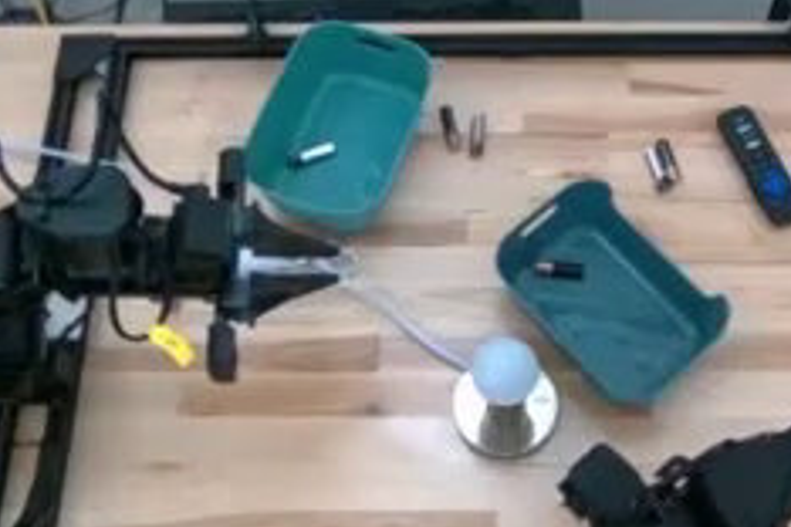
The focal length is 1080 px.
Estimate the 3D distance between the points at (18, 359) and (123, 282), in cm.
16.9
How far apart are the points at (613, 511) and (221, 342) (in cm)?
33.2
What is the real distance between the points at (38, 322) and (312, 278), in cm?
27.0
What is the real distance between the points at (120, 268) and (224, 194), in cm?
10.1
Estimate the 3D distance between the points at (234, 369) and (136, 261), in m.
0.112
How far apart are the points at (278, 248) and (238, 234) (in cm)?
3.4
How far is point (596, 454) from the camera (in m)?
0.882
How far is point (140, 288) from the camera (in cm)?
81.6
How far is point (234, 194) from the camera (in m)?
0.866
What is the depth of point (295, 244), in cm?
85.2
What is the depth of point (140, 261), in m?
0.808
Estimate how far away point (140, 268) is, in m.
0.808
